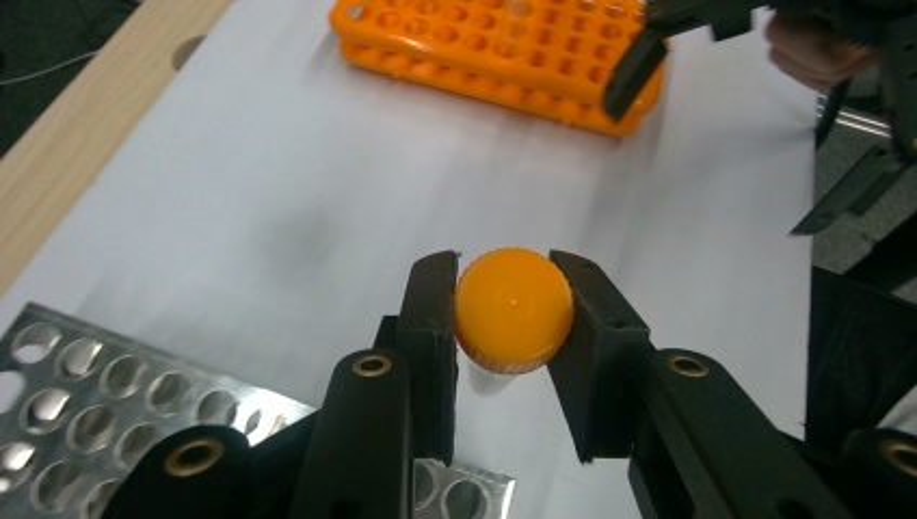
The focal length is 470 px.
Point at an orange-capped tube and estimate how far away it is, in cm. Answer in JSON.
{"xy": [513, 297], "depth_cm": 7.9}
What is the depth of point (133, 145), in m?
0.347
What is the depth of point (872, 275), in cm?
52.3
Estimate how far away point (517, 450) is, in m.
0.274
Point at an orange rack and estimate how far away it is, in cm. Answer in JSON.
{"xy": [526, 55], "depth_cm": 33.2}
